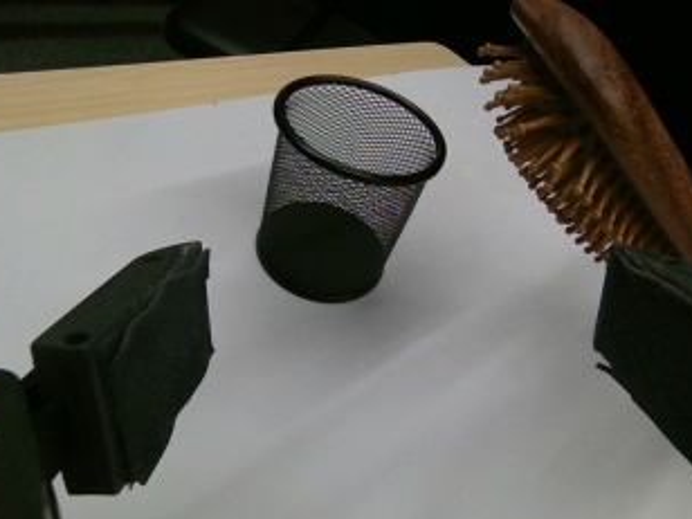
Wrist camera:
> Distance, the cup located at (x=360, y=144) to the wooden hairbrush located at (x=592, y=151)?
A: 24.4 centimetres B: 11.6 centimetres C: 16.8 centimetres
C
> length the cup located at (x=360, y=144) please
A: 12.8 centimetres B: 9.1 centimetres C: 6.4 centimetres D: 4.6 centimetres
A
> Find the true width of the cup located at (x=360, y=144).
A: 7.5 centimetres B: 10.8 centimetres
A
> From where this photo was taken, how far away is the cup located at (x=360, y=144)?
A: 29.8 centimetres B: 51.7 centimetres C: 17.2 centimetres
A
